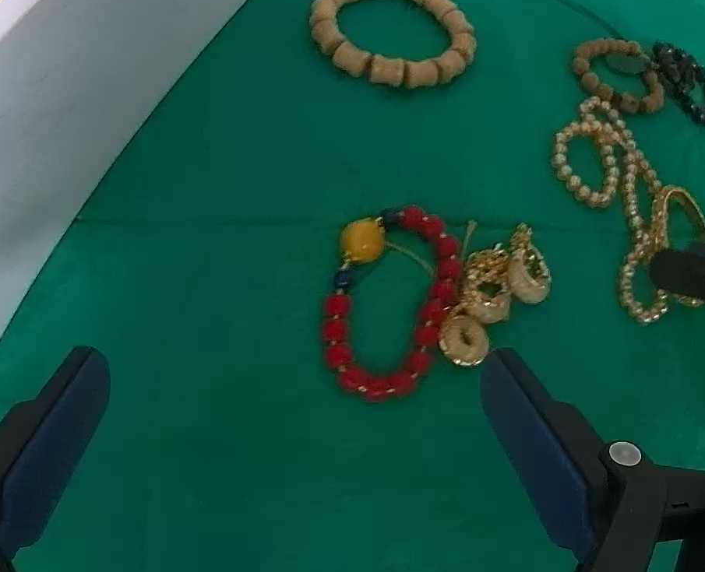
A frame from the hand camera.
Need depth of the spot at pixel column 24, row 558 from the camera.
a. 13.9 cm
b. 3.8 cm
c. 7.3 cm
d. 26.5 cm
a.
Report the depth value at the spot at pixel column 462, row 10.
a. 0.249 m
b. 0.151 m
a.
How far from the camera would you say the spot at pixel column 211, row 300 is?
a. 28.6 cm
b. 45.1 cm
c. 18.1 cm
c.
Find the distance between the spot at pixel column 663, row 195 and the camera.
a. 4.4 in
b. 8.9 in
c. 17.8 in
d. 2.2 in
b.
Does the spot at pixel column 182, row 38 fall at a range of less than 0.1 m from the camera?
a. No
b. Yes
a.
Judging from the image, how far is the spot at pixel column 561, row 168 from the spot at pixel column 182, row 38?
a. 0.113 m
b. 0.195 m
b.
